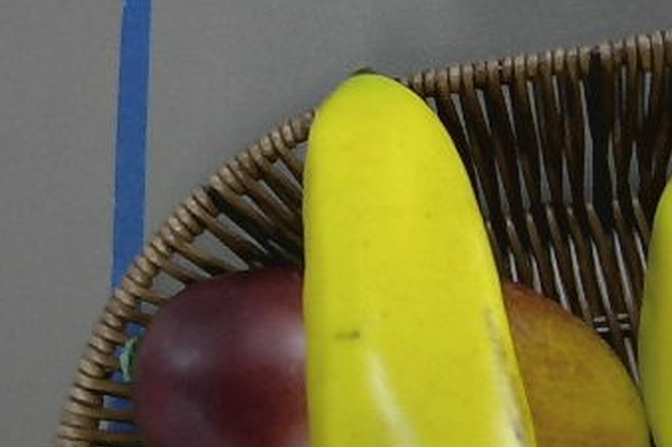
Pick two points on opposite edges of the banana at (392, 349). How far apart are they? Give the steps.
True size ≈ 3.6 cm
Edges: (306, 355), (512, 342)
Size in pixels = sqrt((512 - 306)^2 + (355 - 342)^2) = 206 px
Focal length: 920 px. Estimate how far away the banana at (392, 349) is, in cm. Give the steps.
Distance from the camera = focal length * true size / size in pixels = 920 * 3.6 / 206 = 16.1 cm
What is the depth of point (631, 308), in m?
0.248
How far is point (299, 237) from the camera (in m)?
0.253
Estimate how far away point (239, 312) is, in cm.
21.5
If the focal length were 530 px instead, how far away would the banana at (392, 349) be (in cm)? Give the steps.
Distance from the camera = focal length * true size / size in pixels = 530 * 3.6 / 206 = 9.3 cm
